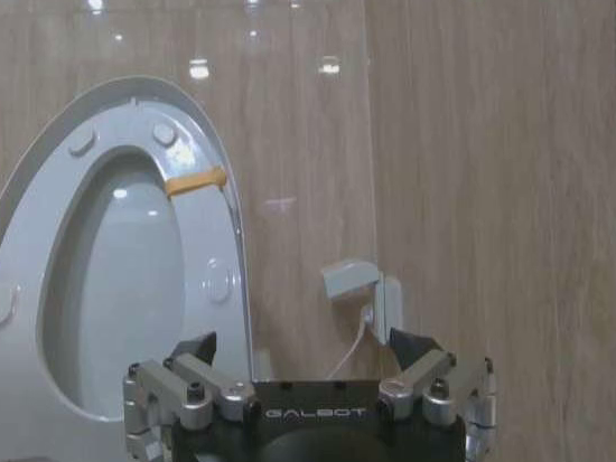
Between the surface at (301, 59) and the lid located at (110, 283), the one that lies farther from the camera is the surface at (301, 59).
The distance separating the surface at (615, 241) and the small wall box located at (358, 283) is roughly 49.1 cm.
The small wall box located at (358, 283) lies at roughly 75.9 cm from the camera.
